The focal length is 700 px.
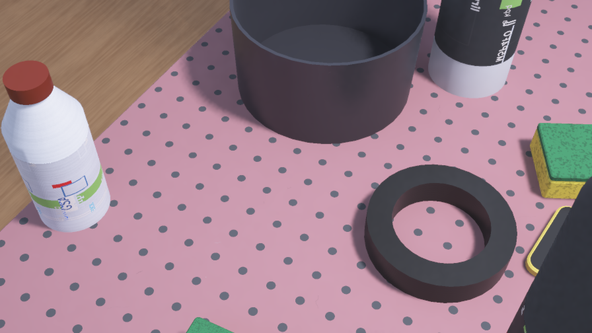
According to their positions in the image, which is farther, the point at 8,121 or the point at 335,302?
the point at 335,302

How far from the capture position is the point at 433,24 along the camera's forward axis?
73.5cm

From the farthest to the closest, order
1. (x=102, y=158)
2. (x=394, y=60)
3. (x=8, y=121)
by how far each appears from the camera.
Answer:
(x=102, y=158)
(x=394, y=60)
(x=8, y=121)

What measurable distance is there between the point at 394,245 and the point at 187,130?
0.221 m

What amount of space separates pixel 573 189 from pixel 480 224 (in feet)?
0.278

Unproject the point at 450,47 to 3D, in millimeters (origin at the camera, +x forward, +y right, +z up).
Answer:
(634, 139, 107)

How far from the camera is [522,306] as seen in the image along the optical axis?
353mm

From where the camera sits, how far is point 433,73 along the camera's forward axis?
67.5 centimetres

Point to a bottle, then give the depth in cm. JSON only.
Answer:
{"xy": [53, 149], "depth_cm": 49.0}

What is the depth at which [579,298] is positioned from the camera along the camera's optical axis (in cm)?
28.6

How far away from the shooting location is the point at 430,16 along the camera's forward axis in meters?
0.743

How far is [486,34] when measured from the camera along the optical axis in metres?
0.606

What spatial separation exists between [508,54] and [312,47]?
189 mm

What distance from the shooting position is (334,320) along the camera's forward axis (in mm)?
515

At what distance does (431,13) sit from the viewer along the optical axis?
0.746 m

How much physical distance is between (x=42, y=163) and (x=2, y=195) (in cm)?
101.8

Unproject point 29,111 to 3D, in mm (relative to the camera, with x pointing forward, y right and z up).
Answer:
(477, -180, 37)

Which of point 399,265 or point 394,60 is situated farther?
point 394,60
